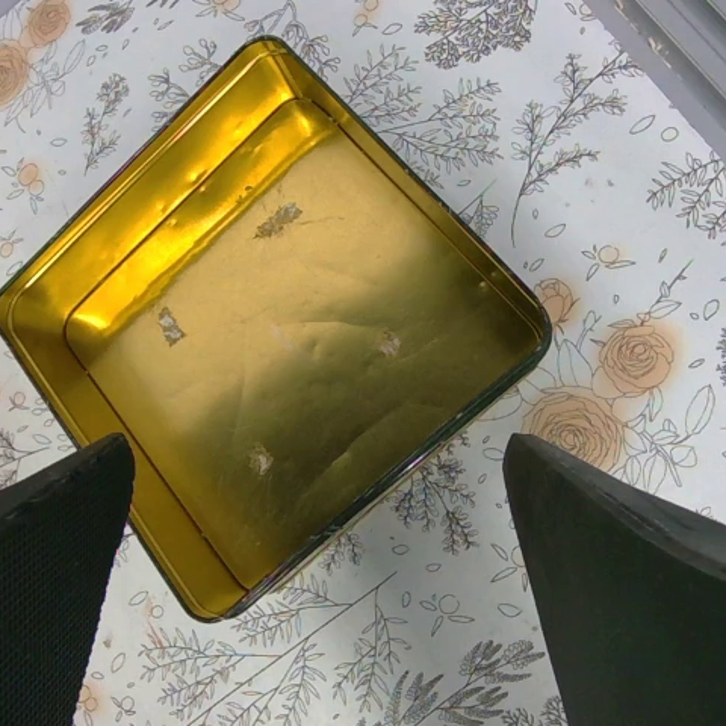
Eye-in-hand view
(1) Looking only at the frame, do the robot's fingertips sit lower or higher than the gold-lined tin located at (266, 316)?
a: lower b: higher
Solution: a
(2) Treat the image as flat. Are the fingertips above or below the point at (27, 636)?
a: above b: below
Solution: a
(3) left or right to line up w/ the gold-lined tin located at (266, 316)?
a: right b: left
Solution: b
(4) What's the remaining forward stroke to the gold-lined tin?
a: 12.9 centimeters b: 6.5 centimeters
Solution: a
